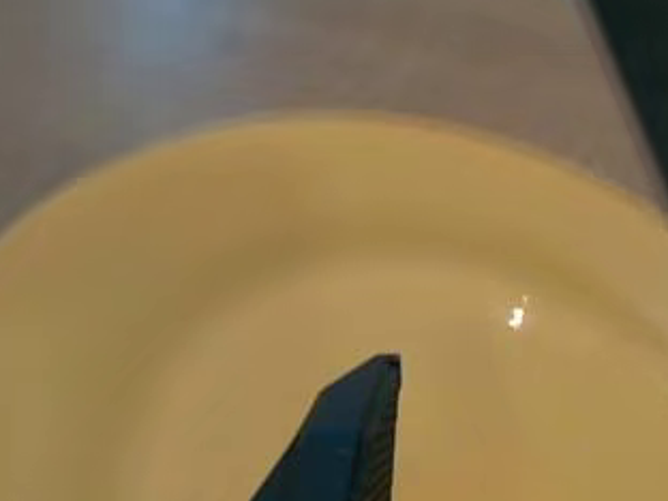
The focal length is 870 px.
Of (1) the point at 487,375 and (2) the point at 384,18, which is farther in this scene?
(2) the point at 384,18

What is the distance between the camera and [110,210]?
0.649 feet

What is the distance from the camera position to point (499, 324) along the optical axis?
216 mm

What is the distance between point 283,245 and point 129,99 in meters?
0.077

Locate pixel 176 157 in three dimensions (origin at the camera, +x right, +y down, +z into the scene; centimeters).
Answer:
(-3.5, -2.1, 21.0)

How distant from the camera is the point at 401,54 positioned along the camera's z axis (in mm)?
312

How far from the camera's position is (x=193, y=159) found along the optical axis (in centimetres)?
21.1

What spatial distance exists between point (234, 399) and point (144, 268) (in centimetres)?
3.5

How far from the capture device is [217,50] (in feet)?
0.936

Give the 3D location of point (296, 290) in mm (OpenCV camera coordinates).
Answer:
(-8, 9, 207)

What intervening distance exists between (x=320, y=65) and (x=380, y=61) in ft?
0.076

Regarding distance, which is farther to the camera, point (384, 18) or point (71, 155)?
point (384, 18)

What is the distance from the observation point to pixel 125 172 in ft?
0.667

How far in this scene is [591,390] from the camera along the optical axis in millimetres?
208

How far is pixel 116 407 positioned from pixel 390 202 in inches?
3.44

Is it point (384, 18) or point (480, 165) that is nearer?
point (480, 165)

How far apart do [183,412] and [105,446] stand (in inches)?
0.65

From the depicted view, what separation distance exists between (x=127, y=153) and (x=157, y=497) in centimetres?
10.6

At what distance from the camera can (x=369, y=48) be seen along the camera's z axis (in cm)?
30.8

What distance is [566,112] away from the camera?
1.037 ft

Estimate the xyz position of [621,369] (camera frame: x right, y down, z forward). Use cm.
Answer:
(7.3, 3.0, 21.5)
